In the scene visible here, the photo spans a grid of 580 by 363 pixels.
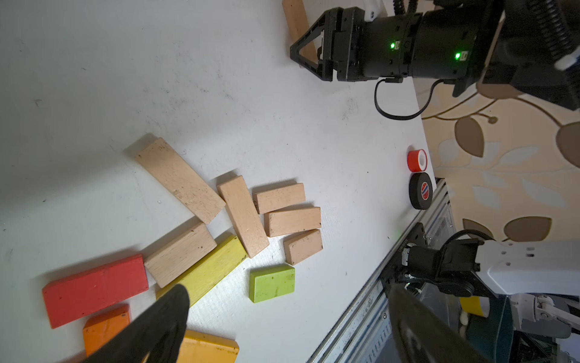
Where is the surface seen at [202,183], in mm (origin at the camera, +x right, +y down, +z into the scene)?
(-90, 2, 212)

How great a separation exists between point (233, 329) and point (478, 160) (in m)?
0.691

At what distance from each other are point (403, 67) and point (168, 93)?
10.37 inches

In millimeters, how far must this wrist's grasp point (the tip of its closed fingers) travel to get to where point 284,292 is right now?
187

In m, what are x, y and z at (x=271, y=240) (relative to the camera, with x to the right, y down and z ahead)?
(-0.023, 0.075, 0.271)

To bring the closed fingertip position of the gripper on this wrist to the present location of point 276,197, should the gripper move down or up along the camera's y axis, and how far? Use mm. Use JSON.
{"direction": "up", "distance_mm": 30}

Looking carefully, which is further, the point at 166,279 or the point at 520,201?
the point at 520,201

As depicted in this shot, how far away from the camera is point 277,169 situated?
27.9 cm

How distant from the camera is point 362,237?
379 mm

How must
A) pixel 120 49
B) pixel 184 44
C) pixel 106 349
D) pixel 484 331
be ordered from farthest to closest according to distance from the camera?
pixel 484 331 → pixel 184 44 → pixel 120 49 → pixel 106 349

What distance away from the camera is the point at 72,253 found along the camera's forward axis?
164 millimetres

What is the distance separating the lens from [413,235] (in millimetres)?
473

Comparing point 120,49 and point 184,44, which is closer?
point 120,49

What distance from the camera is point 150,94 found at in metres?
0.200

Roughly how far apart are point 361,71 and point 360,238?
26.3cm

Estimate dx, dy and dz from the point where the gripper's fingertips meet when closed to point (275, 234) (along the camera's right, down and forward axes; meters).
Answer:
(-0.017, 0.014, 0.166)

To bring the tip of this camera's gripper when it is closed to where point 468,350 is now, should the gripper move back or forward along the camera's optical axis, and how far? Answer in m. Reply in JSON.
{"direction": "back", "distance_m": 0.036}

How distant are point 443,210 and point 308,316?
536mm

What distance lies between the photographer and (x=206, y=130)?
229 millimetres

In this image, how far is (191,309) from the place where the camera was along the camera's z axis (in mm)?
213

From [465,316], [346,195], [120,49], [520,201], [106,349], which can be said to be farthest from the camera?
[465,316]

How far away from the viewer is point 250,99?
261mm

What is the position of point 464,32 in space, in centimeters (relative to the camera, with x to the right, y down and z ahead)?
(16.6, -13.2, 19.1)

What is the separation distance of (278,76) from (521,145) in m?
0.601

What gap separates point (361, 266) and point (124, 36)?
44.0 centimetres

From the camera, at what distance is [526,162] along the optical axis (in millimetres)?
482

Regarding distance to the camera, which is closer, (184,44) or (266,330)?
(184,44)
